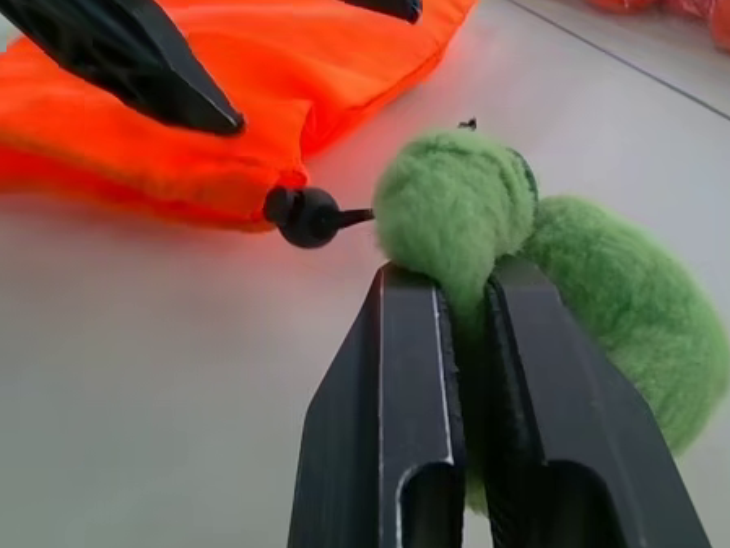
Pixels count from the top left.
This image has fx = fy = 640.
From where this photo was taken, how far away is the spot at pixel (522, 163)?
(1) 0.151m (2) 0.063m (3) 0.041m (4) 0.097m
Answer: (4) 0.097m
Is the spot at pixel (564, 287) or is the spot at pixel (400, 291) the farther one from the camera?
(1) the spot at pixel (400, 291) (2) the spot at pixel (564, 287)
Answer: (2) the spot at pixel (564, 287)
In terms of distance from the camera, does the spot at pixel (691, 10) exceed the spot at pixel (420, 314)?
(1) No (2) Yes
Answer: (2) Yes
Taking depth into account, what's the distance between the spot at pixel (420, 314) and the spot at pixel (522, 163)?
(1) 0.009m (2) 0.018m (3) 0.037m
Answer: (3) 0.037m
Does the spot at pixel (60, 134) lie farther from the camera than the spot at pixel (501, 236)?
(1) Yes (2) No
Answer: (1) Yes
